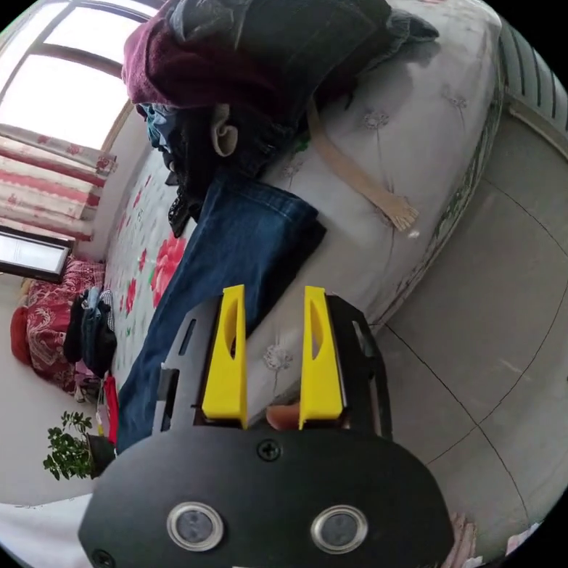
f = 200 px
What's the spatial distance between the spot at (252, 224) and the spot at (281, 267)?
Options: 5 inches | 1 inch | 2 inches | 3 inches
3 inches
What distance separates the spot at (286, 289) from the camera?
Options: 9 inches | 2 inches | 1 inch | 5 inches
9 inches
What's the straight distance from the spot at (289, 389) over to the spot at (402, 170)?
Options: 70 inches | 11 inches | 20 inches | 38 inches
11 inches
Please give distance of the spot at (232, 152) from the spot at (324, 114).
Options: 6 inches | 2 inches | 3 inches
6 inches
